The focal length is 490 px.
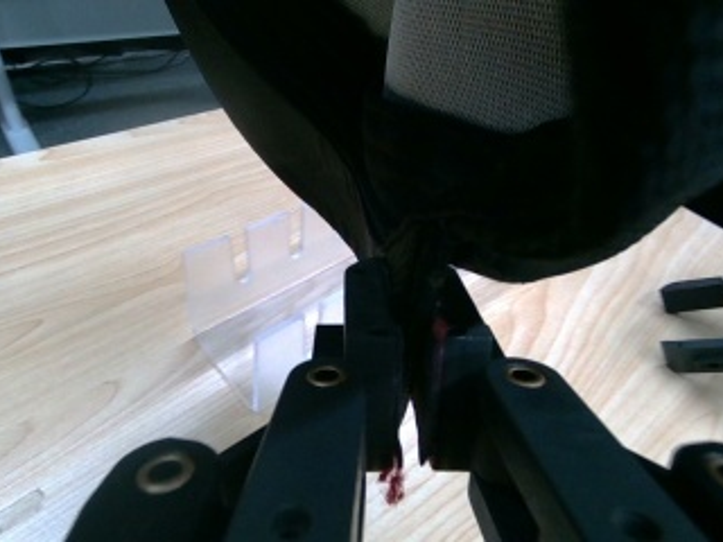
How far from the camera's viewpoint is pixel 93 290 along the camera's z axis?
0.977 feet

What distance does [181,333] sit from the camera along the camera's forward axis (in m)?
0.287

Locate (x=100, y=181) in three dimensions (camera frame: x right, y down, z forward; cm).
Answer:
(-20.1, -6.9, 37.0)

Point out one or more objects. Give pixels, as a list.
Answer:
- clear plastic stand [258, 301]
- black fabric [425, 177]

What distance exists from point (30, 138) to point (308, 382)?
1.645 metres

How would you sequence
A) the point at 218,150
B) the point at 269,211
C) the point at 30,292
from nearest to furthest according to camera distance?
the point at 30,292, the point at 269,211, the point at 218,150

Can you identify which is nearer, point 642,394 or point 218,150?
point 642,394

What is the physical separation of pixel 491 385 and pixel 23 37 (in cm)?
187.8

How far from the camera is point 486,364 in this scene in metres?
0.078

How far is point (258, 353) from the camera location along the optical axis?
0.226 meters

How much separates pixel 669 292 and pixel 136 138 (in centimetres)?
44.4

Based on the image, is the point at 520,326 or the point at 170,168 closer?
the point at 520,326

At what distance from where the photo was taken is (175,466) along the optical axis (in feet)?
0.193

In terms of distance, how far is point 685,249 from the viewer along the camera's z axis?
44.0cm

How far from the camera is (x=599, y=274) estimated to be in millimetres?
394

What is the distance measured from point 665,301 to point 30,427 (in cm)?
41.5

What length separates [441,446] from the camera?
0.272 ft

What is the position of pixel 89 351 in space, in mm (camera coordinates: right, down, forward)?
(-152, 45, 268)
